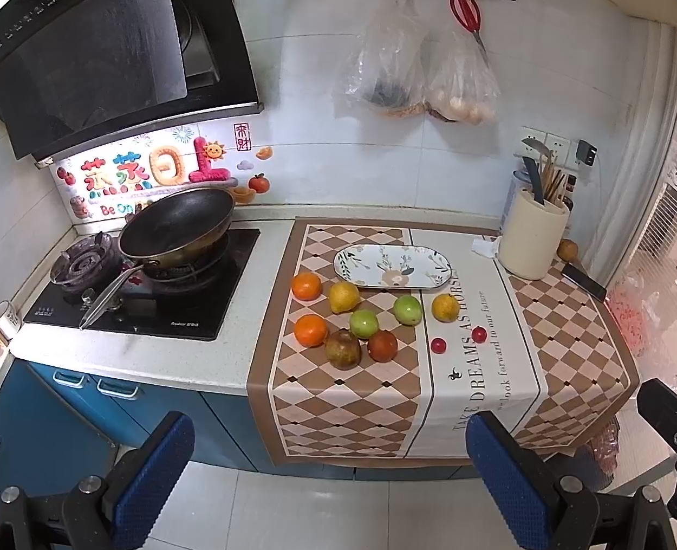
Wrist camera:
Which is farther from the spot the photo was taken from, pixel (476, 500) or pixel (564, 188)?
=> Pixel (476, 500).
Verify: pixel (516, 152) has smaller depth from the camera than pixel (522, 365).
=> No.
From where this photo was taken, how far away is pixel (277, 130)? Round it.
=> Approximately 0.81 m.
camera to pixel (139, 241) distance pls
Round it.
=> Approximately 0.73 m.
